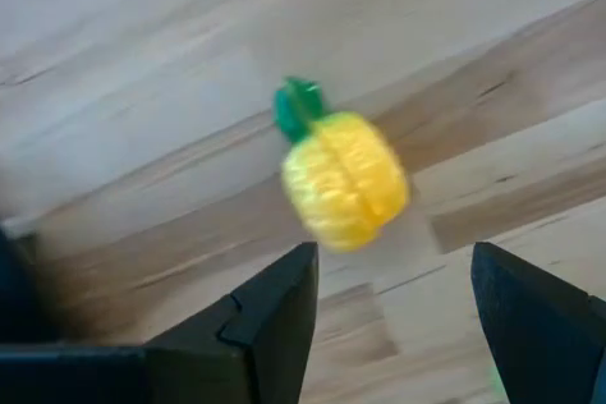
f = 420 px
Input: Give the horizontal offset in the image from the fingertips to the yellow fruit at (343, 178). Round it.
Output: left by 0.02 meters
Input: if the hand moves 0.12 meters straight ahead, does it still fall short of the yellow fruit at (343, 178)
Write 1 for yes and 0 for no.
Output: 0
